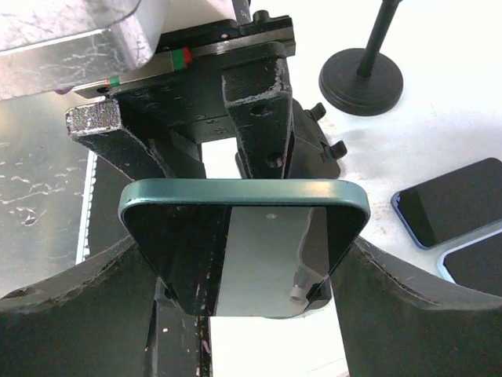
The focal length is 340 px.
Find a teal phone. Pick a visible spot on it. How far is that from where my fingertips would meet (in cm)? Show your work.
Where the fingertips would meet: at (243, 229), depth ≈ 14.9 cm
Teal phone: at (245, 239), depth ≈ 10.3 cm
Ahead = object depth - fingertip depth = 10.3 - 14.9 = -4.6 cm
Right of the fingertips ≈ 0.1 cm
Down from the fingertips ≈ -0.2 cm
Total distance = √(ahead² + right² + down²) = √((-4.6)² + 0.1² + (-0.2)²) = 4.6 cm
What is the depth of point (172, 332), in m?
0.331
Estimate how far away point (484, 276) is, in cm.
33.7
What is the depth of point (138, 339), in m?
0.115
